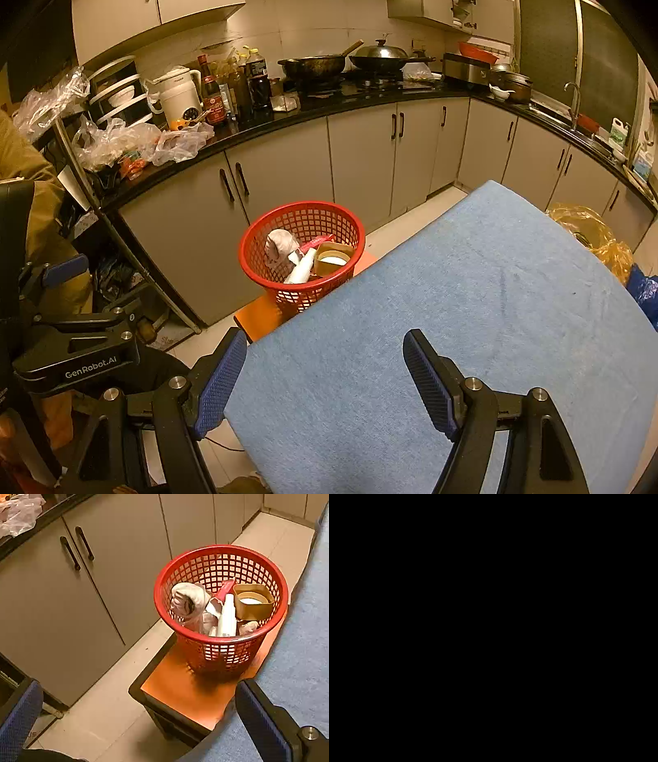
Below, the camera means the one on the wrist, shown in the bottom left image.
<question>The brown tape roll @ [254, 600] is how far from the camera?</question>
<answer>40.0 cm</answer>
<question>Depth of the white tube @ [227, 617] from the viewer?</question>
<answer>37.5 cm</answer>
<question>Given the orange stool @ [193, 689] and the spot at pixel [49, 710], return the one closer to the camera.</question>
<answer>the orange stool @ [193, 689]</answer>
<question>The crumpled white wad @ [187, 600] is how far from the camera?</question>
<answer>39.7 cm</answer>
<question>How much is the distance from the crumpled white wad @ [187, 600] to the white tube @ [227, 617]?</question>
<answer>7.0 cm</answer>
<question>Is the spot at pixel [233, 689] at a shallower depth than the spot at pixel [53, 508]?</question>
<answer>yes</answer>
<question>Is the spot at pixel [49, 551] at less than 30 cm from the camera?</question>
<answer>no</answer>
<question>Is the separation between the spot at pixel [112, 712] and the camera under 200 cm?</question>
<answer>yes</answer>
